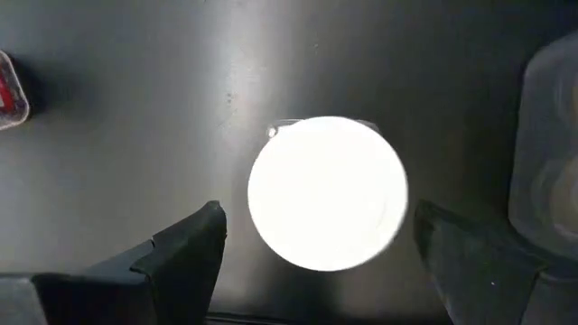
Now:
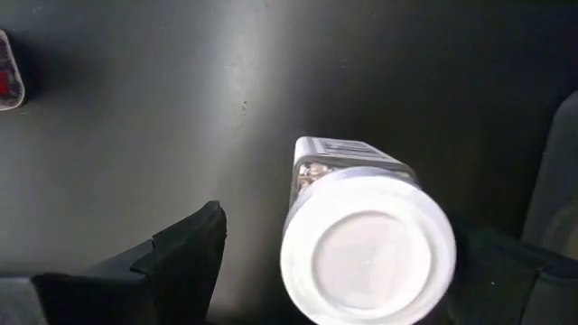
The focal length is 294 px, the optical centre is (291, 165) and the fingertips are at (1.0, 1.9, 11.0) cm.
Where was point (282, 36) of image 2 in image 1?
[260, 30]
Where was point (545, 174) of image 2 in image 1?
[523, 132]
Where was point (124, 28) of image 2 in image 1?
[115, 39]
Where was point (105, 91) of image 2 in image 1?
[102, 100]
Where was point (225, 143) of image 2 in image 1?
[217, 138]
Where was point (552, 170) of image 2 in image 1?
[527, 126]
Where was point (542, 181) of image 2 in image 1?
[521, 140]
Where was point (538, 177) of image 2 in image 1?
[517, 136]
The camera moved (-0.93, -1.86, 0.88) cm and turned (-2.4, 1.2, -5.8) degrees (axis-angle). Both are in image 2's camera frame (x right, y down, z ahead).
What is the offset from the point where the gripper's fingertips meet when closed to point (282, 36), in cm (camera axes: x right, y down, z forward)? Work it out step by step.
Same point in image 1: (260, 30)
Lens distortion: small
Without the rotation = (260, 30) rotated by (2.4, -1.2, 5.8) degrees = (268, 12)
Disparity in y = 12 - 36 = -24 px
Pixels from centre = 12 - 165 = -153 px
Depth = (focal length * move down - pixels from centre * move ahead) / disparity = (294 * (-1.86) - (-153) * 0.88) / (-24) = (-546.84 - (-134.64)) / (-24) = -412.2 / (-24) = 17.2 cm
Right of the camera = (x - centre x) * depth / focal length = (282 - 291) * 17.2 / 294 = -0.5 cm
Down from the camera = (y - centre y) * depth / focal length = (36 - 165) * 17.2 / 294 = -7.5 cm
From the fingertips = (right, down, depth) - fingertips = (-0.5, -7.5, 17.2) - (1.0, 1.9, 11.0) = (-1.5, -9.4, 6.2) cm
Between the fingers? no
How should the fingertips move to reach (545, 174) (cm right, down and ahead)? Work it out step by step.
Same point in image 1: (523, 132)
Lens distortion: small
Without the rotation = (523, 132) rotated by (2.4, -1.2, 5.8) degrees = (517, 143)
Disparity in y = 143 - 174 = -31 px
Pixels from centre = 143 - 165 = -22 px
Depth = (focal length * move down - pixels from centre * move ahead) / disparity = (294 * (-1.86) - (-22) * 0.88) / (-31) = (-546.84 - (-19.36)) / (-31) = -527.48 / (-31) = 17.0 cm
Right of the camera: about 14.9 cm
Down from the camera: about 0.5 cm
From the fingertips = (right, down, depth) - fingertips = (14.9, 0.5, 17.0) - (1.0, 1.9, 11.0) = (13.9, -1.4, 6.0) cm
Between the fingers? no
